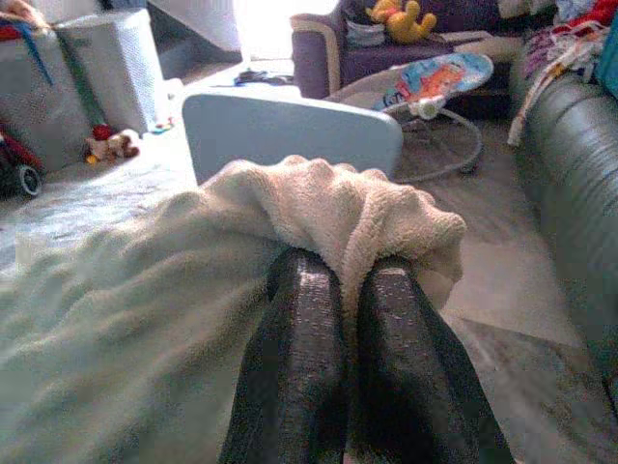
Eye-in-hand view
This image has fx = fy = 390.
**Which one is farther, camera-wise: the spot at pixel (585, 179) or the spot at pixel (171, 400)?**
the spot at pixel (585, 179)

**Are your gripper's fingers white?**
No, they're black.

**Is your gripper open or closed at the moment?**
It is closed, with the fingers pinching a piece of cloth.

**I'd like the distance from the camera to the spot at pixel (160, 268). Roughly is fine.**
about 4 in

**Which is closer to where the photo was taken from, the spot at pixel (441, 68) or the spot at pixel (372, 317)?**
the spot at pixel (372, 317)

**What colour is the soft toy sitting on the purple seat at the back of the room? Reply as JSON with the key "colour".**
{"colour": "yellow"}

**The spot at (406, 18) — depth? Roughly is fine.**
about 65 in

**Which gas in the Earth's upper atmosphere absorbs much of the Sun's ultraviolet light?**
Ozone absorbs much of the Sun's ultraviolet light.

